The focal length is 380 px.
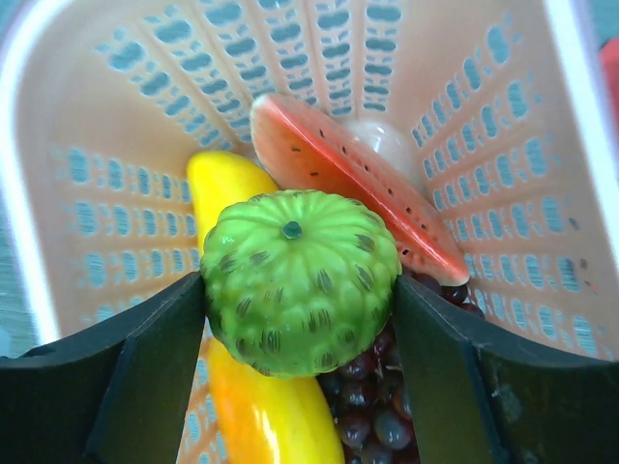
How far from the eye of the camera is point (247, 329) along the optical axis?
4.86 inches

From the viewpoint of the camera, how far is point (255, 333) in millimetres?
122

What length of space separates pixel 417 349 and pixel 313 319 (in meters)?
0.033

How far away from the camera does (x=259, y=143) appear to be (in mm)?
224

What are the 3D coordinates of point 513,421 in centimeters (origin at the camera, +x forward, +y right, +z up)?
(6.4, 3.5, -3.2)

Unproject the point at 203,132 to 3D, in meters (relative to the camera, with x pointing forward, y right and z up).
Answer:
(0.233, -0.062, 0.064)

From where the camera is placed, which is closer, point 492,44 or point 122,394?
point 122,394

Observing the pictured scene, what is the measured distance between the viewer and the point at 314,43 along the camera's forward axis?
182 millimetres

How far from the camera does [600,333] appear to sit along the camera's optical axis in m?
0.126

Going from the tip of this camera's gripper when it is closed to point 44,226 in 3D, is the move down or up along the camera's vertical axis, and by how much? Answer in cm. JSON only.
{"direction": "up", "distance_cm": 2.1}

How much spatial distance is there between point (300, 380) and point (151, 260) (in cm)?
10.0

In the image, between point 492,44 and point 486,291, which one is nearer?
point 492,44

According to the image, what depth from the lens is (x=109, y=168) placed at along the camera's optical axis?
0.174 meters

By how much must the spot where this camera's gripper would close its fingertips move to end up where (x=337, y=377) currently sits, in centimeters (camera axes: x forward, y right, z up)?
(7.0, 2.1, -6.4)

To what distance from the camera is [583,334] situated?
13.5 cm

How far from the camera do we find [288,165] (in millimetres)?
223

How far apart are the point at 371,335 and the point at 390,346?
3.10 inches

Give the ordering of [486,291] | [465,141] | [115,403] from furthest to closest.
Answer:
[486,291] > [465,141] > [115,403]

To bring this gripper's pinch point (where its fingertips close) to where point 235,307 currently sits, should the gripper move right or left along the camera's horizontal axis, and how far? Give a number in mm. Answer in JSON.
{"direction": "left", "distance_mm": 20}

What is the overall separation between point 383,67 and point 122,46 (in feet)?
0.429

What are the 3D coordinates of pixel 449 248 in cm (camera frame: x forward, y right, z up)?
(21.7, 8.3, -0.7)

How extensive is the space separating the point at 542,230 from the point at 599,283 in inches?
1.17

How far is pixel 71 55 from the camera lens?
0.141 metres

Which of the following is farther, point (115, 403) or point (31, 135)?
point (31, 135)

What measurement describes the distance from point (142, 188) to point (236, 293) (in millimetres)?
104

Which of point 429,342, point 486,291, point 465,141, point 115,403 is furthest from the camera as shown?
point 486,291

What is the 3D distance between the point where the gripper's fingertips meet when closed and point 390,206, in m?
0.086
